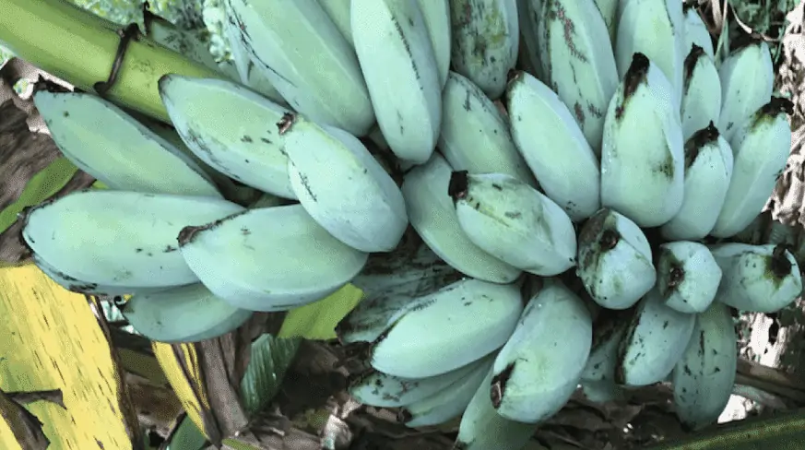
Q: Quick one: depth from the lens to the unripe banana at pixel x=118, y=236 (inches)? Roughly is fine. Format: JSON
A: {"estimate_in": 23}
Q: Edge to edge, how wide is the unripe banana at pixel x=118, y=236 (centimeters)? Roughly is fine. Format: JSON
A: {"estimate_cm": 5}
